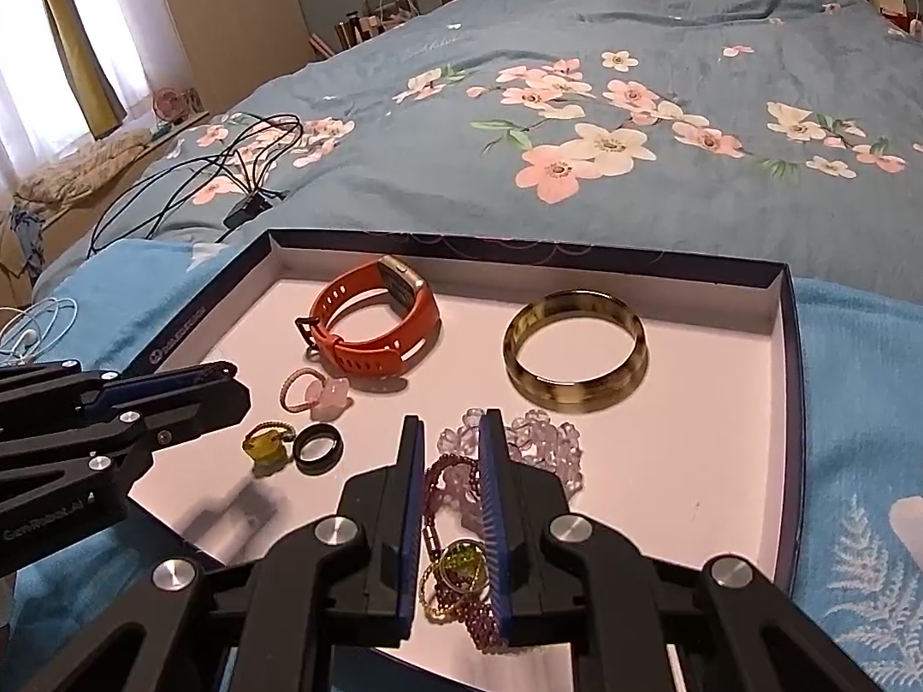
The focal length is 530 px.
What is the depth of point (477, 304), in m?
0.267
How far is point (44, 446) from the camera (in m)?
0.117
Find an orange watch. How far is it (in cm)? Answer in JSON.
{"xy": [380, 357], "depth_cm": 23.2}
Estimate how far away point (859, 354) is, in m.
0.175
